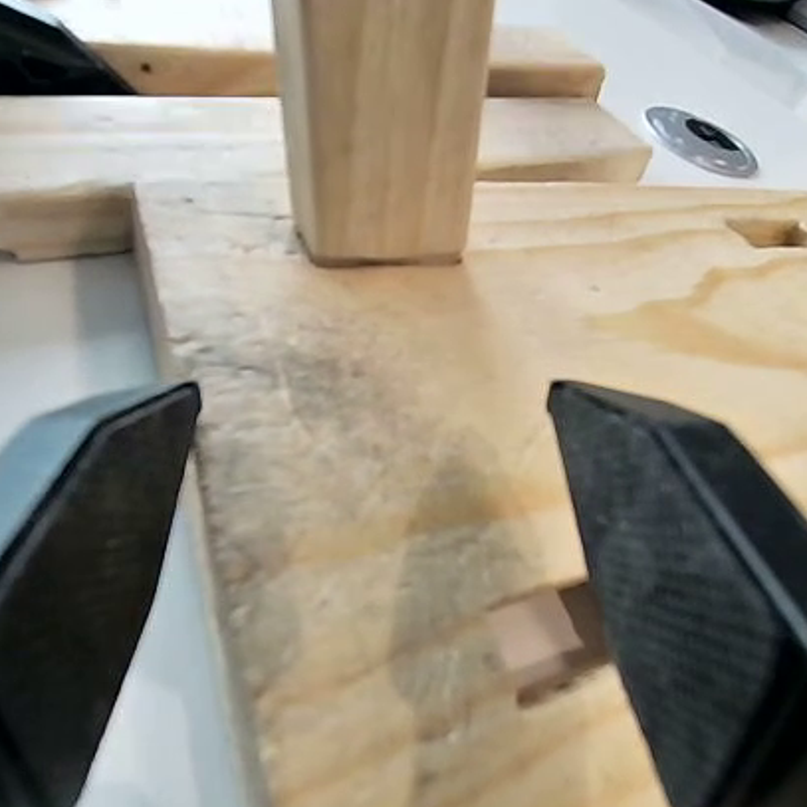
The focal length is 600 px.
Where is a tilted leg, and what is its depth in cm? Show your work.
Position in the image: (379, 52)
Endpoints: (278, 69), (488, 69)
Span in pixels = 488 - 278 = 210 px
Actual span ≈ 4.1 cm
Depth = focal length * actual span / span in pixels = 600 * 4.1 / 210 = 11.7 cm
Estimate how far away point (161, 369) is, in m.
0.12
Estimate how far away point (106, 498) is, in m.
0.07
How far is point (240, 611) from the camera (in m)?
0.08
